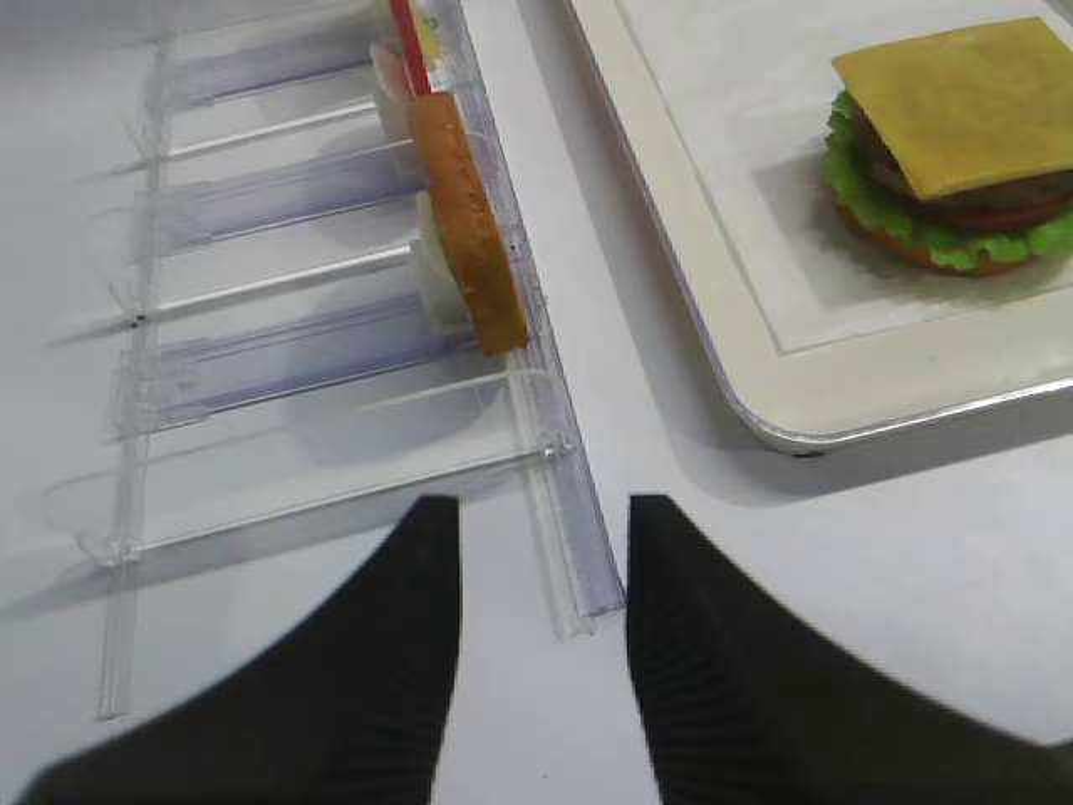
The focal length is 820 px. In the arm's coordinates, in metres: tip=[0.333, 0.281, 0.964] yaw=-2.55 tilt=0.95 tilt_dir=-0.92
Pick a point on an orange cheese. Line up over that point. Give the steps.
Orange cheese: pixel (964, 104)
Spot straight below the gripper: (583, 739)
Gap right in the picture ≈ 0.156 m
Gap up in the picture ≈ 0.214 m
Picture right, in the arm's axes = (cos(yaw), sin(yaw)) = (cos(-2.55), sin(-2.55)) = (-0.830, -0.558)
Picture up, in the arm's axes = (-sin(yaw), cos(yaw)) = (0.558, -0.830)
Move = gap right · picture right + gap up · picture up = 0.156 · (-0.830, -0.558) + 0.214 · (0.558, -0.830) = (-0.010, -0.265) m
Goal = tip + move = (0.333, 0.281) + (-0.010, -0.265) = (0.323, 0.016) m
Distance to move = √((-0.010)² + (-0.265)²) = 0.265 m
Lined up before the move (within 0.02 m)? 0.265 ≥ 0.02, so no
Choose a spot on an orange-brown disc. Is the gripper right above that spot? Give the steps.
Orange-brown disc: pixel (471, 235)
Spot straight below the gripper: (583, 739)
Gap right in the picture ≈ -0.028 m
Gap up in the picture ≈ 0.137 m
Picture right, in the arm's axes = (cos(yaw), sin(yaw)) = (cos(-2.55), sin(-2.55)) = (-0.830, -0.558)
Picture up, in the arm's axes = (-sin(yaw), cos(yaw)) = (0.558, -0.830)
Move = gap right · picture right + gap up · picture up = -0.028 · (-0.830, -0.558) + 0.137 · (0.558, -0.830) = (0.100, -0.098) m
Goal = tip + move = (0.333, 0.281) + (0.100, -0.098) = (0.433, 0.183) m
Distance to move = √(0.100² + (-0.098)²) = 0.140 m
Lined up (within 0.02 m)? 0.140 ≥ 0.02, so no
